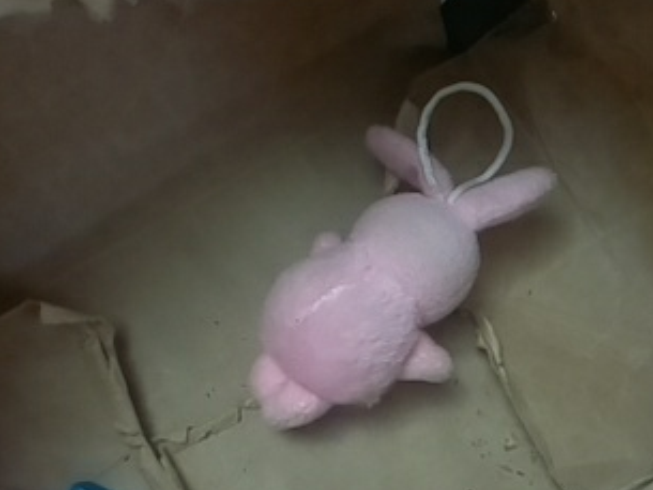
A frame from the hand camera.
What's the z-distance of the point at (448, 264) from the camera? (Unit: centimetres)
20.0 cm
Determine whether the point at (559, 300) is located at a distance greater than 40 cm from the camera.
no
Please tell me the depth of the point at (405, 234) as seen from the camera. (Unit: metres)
0.202 m
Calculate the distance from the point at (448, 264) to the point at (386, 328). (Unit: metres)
0.025 m
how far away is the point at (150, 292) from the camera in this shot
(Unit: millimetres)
237 mm
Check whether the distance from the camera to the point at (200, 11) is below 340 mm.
yes
